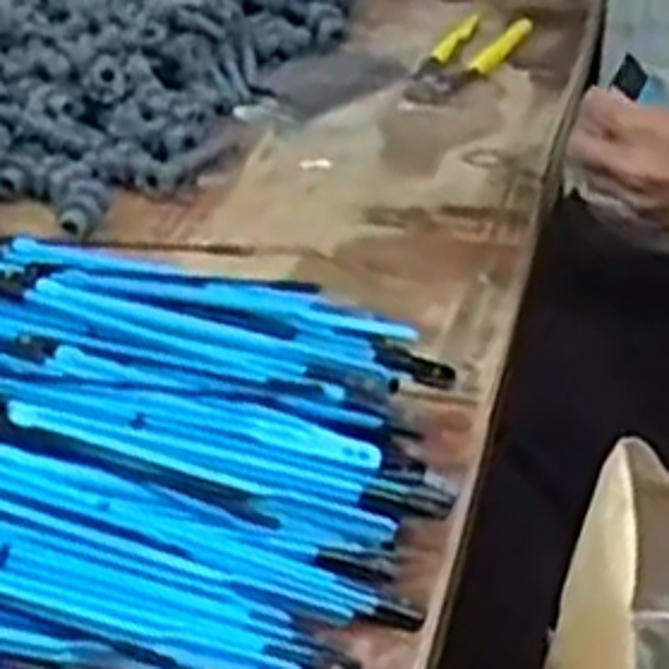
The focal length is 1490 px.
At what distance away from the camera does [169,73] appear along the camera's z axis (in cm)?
101.3

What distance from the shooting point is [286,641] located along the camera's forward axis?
51.7 cm

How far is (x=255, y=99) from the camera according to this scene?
103.0 cm

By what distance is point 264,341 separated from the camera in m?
0.604

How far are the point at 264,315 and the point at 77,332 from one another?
7.5cm

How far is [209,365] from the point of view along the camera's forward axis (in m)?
0.591

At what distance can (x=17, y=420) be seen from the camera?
1.803 ft

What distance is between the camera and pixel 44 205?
861mm

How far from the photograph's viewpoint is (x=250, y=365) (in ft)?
1.954

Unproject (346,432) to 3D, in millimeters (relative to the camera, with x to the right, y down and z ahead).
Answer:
(5, 38, 587)

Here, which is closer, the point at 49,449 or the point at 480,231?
the point at 49,449

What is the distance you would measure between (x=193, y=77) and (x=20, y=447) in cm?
52.5

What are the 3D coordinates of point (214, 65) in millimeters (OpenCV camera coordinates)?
(-84, -189, 1049)

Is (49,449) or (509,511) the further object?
(509,511)

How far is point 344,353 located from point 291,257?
180mm

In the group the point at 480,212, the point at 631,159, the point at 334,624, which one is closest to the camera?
the point at 334,624

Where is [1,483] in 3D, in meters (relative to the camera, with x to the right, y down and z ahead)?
(-0.117, 0.052, 0.537)

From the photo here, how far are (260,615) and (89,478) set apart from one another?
0.262ft

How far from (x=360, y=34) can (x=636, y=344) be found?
0.376 meters

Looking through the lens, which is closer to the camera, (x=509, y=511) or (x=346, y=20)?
(x=509, y=511)

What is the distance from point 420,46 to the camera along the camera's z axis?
1160 mm

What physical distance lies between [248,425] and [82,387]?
0.064 m

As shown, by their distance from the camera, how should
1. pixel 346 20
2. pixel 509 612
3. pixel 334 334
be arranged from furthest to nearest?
pixel 346 20, pixel 509 612, pixel 334 334
